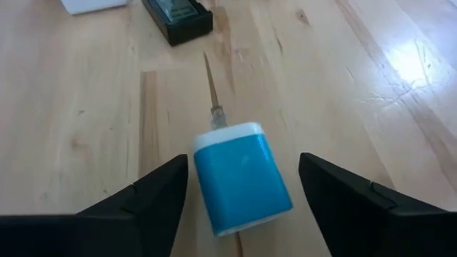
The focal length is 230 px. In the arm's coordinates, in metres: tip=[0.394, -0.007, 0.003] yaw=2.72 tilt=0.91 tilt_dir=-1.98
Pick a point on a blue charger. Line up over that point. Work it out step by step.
Blue charger: pixel (246, 197)
Going straight down, the gripper lands at: (249, 166)
Gap right in the picture: about -0.003 m
Gap up in the picture: about -0.019 m
Picture right, in the arm's axes = (cos(yaw), sin(yaw)) = (cos(2.72), sin(2.72)) = (-0.912, 0.409)
Picture up, in the arm's axes = (-sin(yaw), cos(yaw)) = (-0.409, -0.912)
Move = gap right * picture right + gap up * picture up = -0.003 * (-0.912, 0.409) + (-0.019) * (-0.409, -0.912) = (0.011, 0.016) m
Goal = tip + move = (0.394, -0.007) + (0.011, 0.016) = (0.405, 0.009) m
Length of the move = sqrt(0.011^2 + 0.016^2) = 0.019 m
Lined up to begin with (within 0.02 m)? 0.019 < 0.02, so yes
